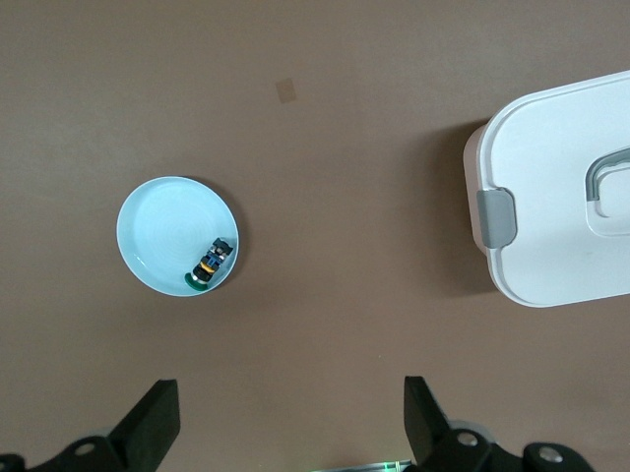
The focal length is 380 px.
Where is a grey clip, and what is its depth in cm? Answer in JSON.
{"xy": [495, 216], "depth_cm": 40.8}
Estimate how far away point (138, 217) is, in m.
0.582
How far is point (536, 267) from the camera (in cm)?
42.2
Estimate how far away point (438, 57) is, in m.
0.514
